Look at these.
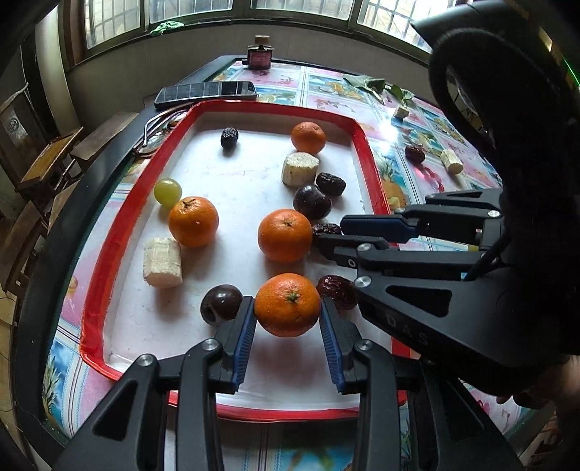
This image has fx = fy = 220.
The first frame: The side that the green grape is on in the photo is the left.
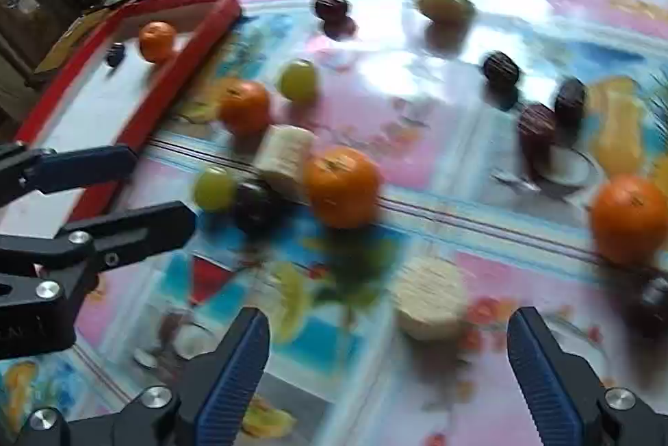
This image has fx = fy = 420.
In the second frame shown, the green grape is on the left.
